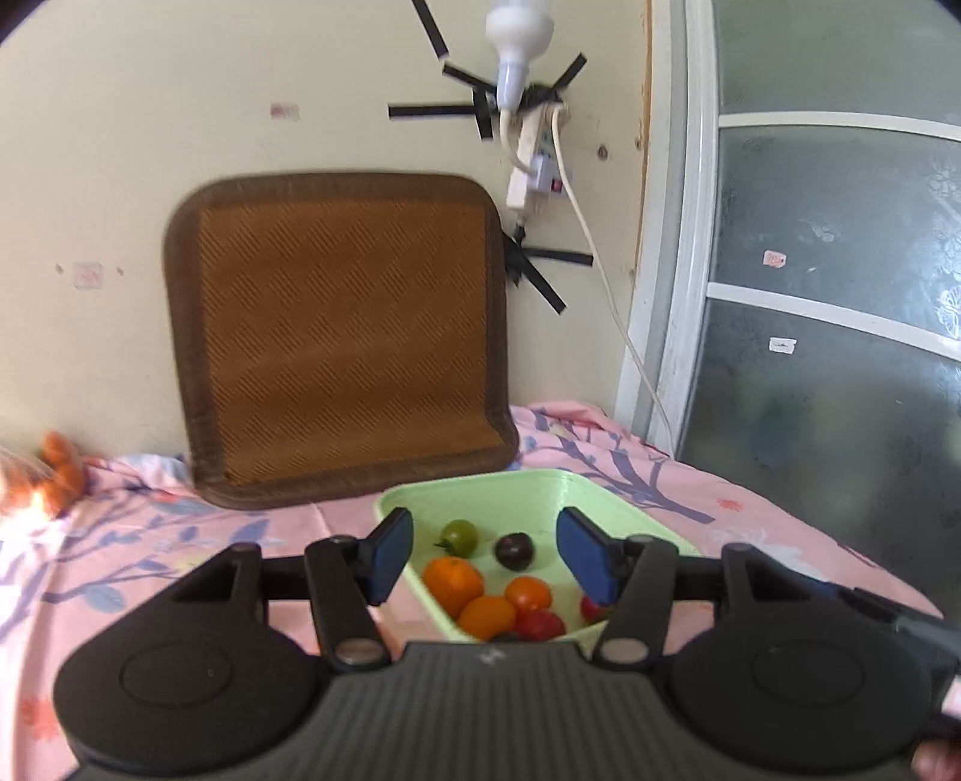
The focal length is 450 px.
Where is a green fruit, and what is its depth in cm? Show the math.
Pixel: (458, 538)
Endpoints: (441, 531), (477, 545)
Apparent size = sqrt((477 - 441)^2 + (545 - 531)^2) = 39 px
Real size ≈ 2.6 cm
Depth = focal length * real size / apparent size = 450 * 2.6 / 39 = 30.0 cm
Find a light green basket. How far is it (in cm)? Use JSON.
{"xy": [505, 503], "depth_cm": 33.8}
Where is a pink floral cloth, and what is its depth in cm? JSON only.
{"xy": [128, 508], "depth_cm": 29.8}
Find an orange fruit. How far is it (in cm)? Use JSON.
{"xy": [448, 578], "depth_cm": 23.7}
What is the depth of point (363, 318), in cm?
44.2
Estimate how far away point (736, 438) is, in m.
0.576
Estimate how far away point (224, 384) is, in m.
0.384
